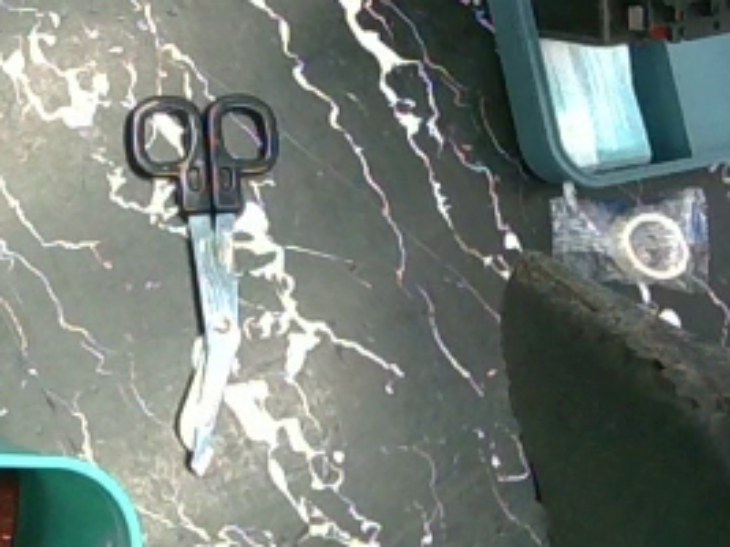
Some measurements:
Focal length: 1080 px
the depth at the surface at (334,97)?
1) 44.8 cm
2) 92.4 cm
1) 44.8 cm
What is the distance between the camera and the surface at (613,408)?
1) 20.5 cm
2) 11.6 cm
2) 11.6 cm
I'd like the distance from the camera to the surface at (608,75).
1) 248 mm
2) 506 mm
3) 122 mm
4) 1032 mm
2) 506 mm
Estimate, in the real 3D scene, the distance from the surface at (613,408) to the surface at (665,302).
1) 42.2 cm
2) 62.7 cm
1) 42.2 cm
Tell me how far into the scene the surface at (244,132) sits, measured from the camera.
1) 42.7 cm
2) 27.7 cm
1) 42.7 cm
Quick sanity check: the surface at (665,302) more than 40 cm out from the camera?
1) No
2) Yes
2) Yes
